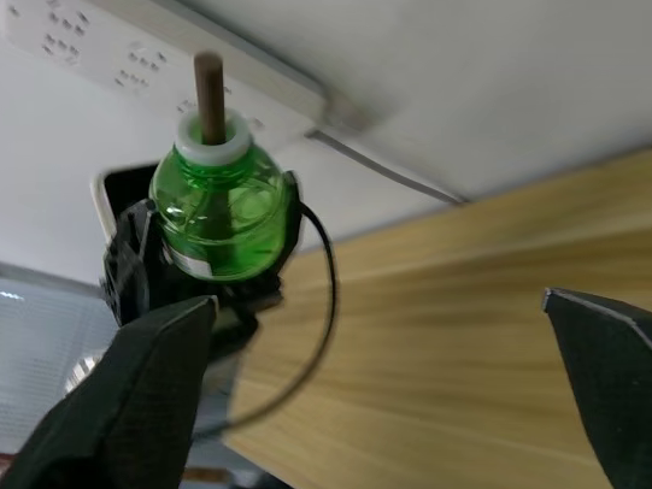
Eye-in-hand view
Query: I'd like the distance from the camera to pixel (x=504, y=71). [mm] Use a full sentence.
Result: Along the camera's viewing axis, pixel (x=504, y=71) is 303 mm out.
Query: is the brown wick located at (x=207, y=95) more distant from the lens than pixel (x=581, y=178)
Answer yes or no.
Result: no
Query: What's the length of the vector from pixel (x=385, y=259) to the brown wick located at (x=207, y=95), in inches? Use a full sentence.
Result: Measured point to point, pixel (x=385, y=259) and the brown wick located at (x=207, y=95) are 15 in apart.
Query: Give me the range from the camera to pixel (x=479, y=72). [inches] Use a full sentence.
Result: Pixel (x=479, y=72) sits 12 in from the camera.
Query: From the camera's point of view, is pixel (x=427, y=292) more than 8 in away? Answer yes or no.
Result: yes
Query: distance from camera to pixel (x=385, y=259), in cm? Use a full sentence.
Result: Pixel (x=385, y=259) lies at roughly 50 cm from the camera.
